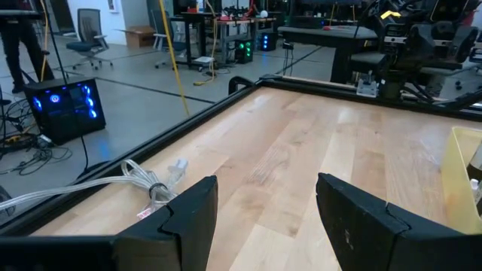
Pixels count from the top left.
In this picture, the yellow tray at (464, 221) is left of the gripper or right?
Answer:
right
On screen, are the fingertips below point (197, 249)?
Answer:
no
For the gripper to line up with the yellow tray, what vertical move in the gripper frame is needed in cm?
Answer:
down by 11.1
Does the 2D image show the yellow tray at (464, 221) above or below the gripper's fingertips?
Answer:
below
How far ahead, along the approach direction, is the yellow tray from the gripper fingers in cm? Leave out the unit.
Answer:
10.9
